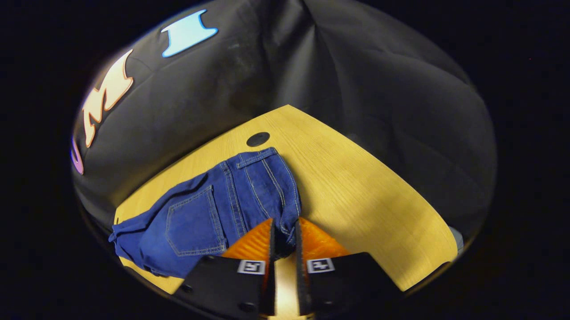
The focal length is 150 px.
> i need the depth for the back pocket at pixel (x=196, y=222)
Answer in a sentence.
The depth of the back pocket at pixel (x=196, y=222) is 15.3 cm.
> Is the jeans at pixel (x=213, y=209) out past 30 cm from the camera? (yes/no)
No
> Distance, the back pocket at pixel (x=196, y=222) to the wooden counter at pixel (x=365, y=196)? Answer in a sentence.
Measured point to point, the back pocket at pixel (x=196, y=222) and the wooden counter at pixel (x=365, y=196) are 23.0 cm apart.
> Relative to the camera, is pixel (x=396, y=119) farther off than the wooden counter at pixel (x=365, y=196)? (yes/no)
Yes
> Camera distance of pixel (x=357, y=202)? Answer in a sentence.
The camera sees pixel (x=357, y=202) at a depth of 15.4 cm.
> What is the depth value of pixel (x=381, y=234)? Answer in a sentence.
The camera sees pixel (x=381, y=234) at a depth of 11.3 cm.
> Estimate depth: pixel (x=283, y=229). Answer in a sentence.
From the look of it, pixel (x=283, y=229) is 12.3 cm from the camera.
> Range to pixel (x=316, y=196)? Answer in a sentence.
Looking through the camera, pixel (x=316, y=196) is about 17.9 cm away.
